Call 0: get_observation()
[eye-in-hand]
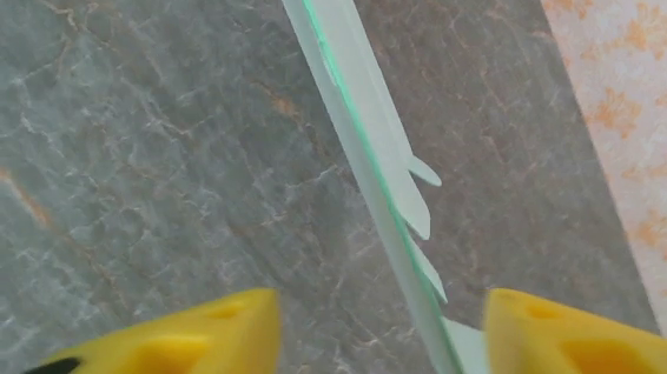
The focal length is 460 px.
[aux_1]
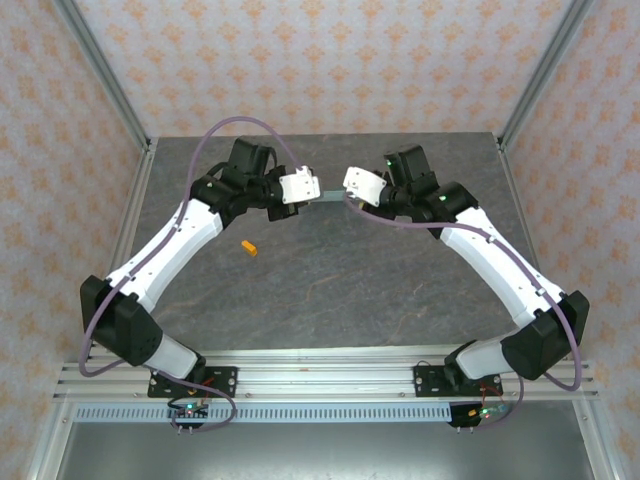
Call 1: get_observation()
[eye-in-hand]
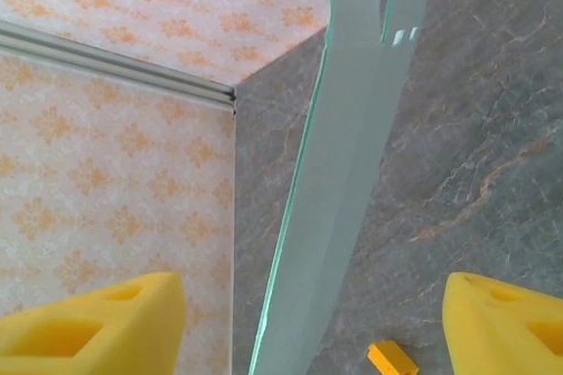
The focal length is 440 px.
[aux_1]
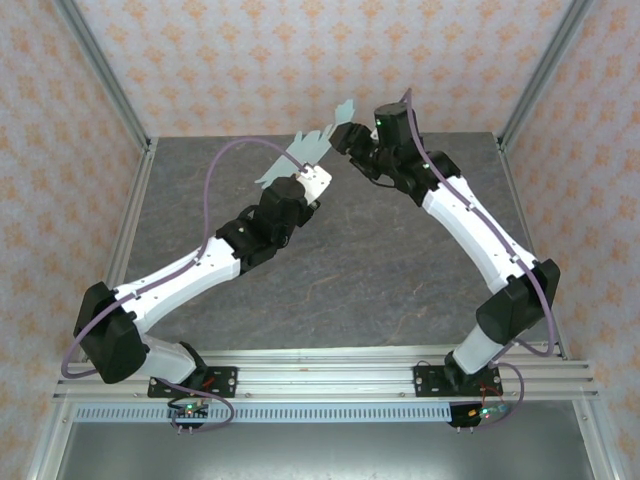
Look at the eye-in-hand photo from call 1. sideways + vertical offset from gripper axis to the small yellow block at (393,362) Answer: 77 mm right and 313 mm down
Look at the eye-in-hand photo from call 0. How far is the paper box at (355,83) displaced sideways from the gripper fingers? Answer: 23 mm left
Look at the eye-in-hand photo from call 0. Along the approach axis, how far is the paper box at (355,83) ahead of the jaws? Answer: 304 mm
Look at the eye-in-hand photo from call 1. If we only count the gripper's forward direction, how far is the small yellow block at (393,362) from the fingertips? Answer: 208 mm
